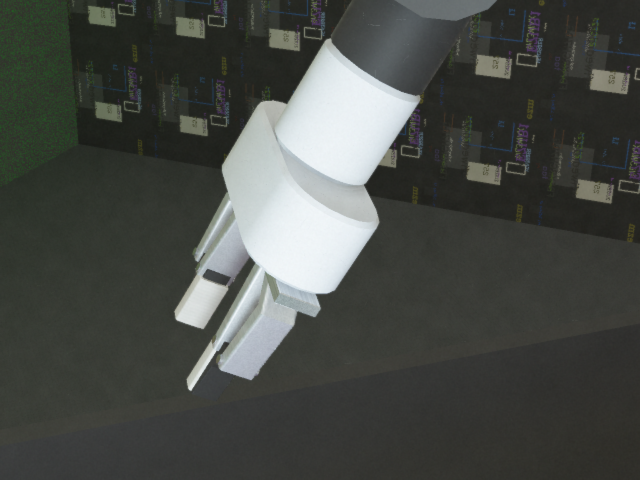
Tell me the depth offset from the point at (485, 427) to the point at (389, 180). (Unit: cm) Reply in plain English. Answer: The range offset of the point at (389, 180) beyond the point at (485, 427) is 276 centimeters.
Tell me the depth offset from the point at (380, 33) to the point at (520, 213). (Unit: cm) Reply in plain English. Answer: The range offset of the point at (520, 213) beyond the point at (380, 33) is 307 centimeters.
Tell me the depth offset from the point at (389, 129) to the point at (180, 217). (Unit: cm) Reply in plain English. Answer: The range offset of the point at (180, 217) beyond the point at (389, 129) is 305 centimeters.
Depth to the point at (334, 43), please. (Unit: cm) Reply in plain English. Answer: The camera is separated from the point at (334, 43) by 48 centimeters.
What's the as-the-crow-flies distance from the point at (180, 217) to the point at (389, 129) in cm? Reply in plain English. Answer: Between the point at (180, 217) and the point at (389, 129), the distance is 309 centimeters.
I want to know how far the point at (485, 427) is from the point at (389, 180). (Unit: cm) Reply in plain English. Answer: The point at (389, 180) lies at a distance from the point at (485, 427) of about 278 centimeters.
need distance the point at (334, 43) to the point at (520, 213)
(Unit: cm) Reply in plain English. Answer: From the point at (334, 43) to the point at (520, 213) it is 312 centimeters.
